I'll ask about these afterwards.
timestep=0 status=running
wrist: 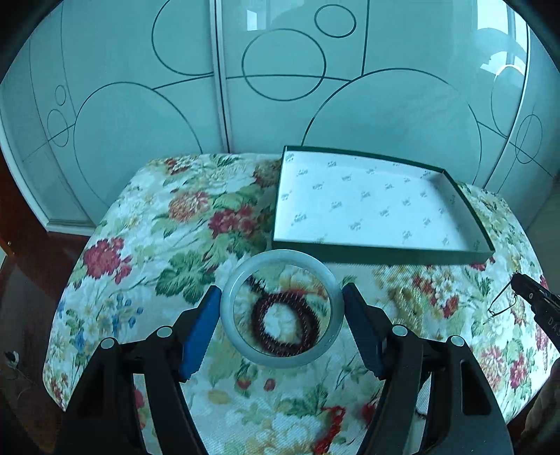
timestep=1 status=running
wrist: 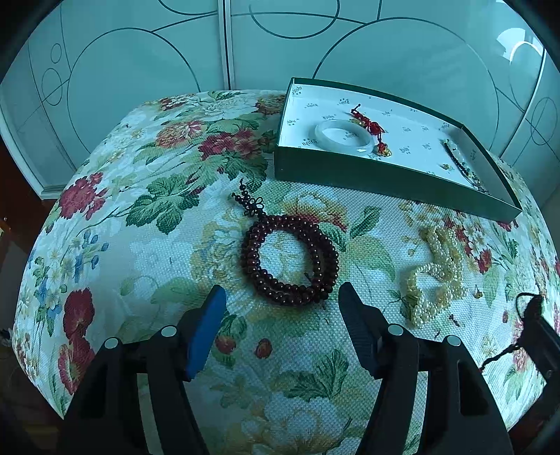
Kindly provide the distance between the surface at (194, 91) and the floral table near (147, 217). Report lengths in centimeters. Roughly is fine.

35

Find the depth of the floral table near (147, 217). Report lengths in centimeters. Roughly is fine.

16

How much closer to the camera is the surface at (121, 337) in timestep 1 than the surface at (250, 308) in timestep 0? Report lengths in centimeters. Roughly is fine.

10

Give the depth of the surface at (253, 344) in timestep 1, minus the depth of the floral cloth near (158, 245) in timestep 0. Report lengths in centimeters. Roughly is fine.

-14

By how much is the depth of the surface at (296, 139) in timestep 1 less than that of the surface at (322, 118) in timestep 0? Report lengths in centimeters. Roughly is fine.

16

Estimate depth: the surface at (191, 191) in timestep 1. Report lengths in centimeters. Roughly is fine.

18

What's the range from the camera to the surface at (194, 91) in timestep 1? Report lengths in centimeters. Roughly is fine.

35

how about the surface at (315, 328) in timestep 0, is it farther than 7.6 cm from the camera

yes

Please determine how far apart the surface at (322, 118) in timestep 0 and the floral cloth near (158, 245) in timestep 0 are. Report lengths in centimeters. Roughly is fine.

37

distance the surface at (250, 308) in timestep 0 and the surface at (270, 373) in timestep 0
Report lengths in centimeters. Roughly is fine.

7

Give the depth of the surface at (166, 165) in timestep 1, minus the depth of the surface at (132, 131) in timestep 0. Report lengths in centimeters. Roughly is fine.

-19

